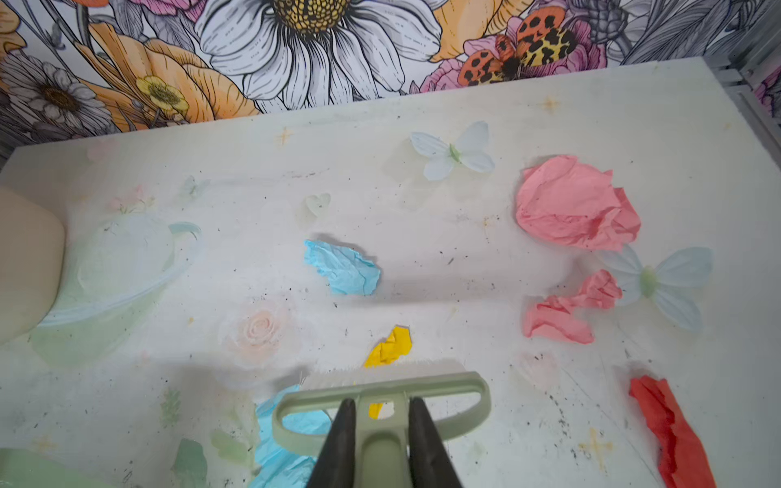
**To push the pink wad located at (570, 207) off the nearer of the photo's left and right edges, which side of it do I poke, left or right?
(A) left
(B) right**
A

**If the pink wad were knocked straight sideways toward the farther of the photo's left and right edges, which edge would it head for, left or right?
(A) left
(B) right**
A

